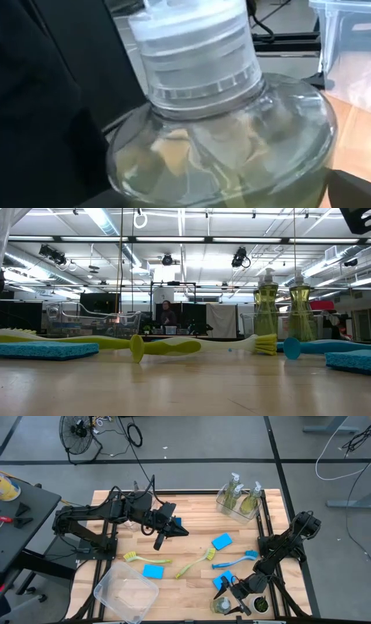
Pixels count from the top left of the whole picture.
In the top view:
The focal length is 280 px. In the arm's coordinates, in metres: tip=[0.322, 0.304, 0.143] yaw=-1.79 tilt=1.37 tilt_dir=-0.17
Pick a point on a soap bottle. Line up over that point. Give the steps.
Soap bottle: pixel (219, 167)
Where the gripper would land: (243, 181)
Offset right in the image ~ -0.005 m
Offset up in the image ~ -0.018 m, ignoring height (the point only appears above the landing spot because of the viewpoint)
Image right, in the arm's axes = (cos(yaw), sin(yaw)) = (cos(-1.79), sin(-1.79)) = (-0.217, -0.976)
Image up, in the arm's axes = (-sin(yaw), cos(yaw)) = (0.976, -0.217)
Move = offset right * image right + offset up * image up = -0.005 * (-0.217, -0.976) + (-0.018) * (0.976, -0.217) = (-0.016, 0.009) m
New position = tip + move = (0.322, 0.304) + (-0.016, 0.009) = (0.306, 0.313) m
Distance to move = sqrt((-0.016)**2 + 0.009**2) = 0.018 m
Lined up before the move (within 0.02 m)? 0.018 < 0.02, so yes
